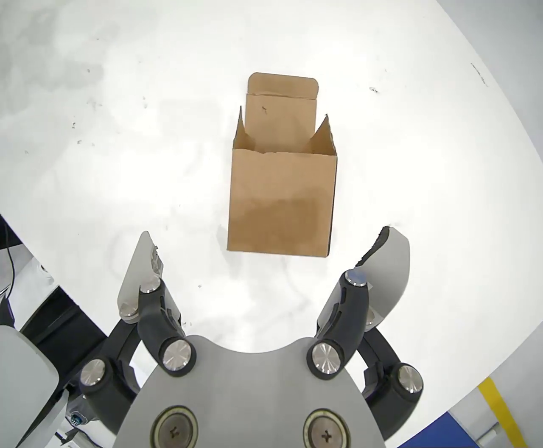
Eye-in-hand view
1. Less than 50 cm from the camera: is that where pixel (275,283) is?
Yes
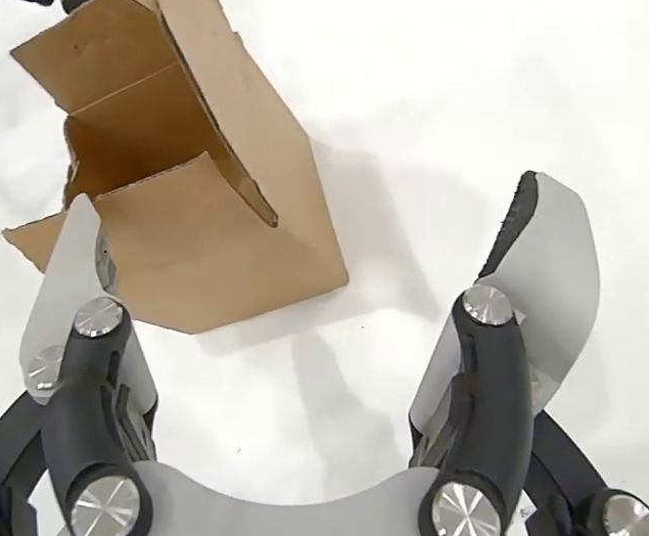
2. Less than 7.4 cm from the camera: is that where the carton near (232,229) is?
No
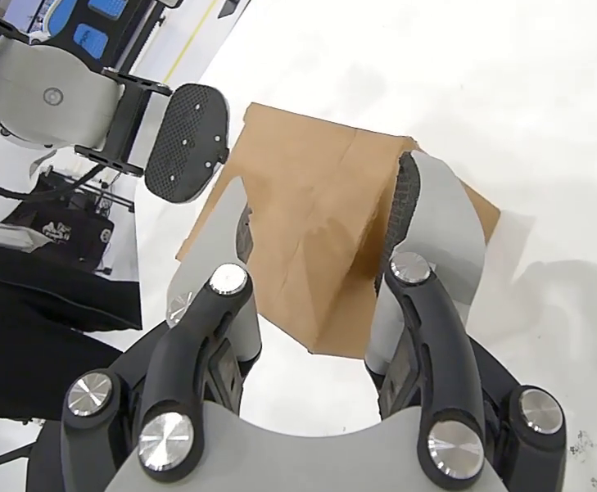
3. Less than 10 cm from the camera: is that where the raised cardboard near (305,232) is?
No
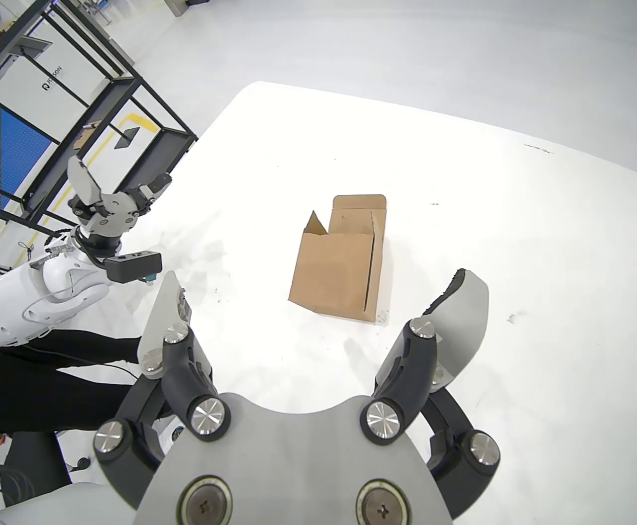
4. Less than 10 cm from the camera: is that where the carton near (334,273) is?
No
